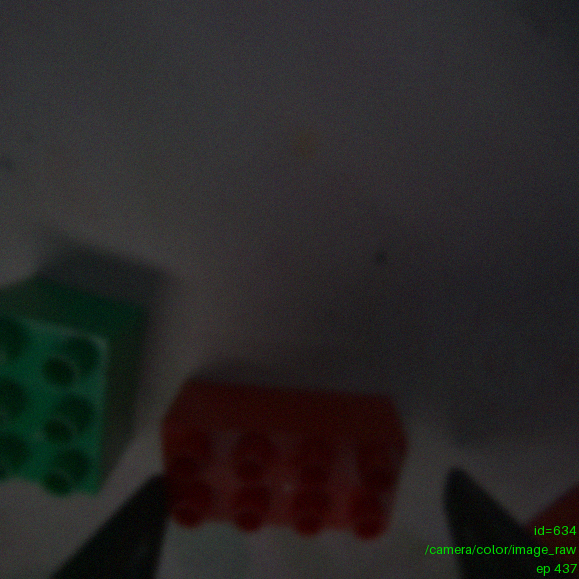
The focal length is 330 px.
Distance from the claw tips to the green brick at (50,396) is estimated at 7 cm.
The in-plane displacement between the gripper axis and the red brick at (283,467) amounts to 0 cm to the left and 1 cm up.
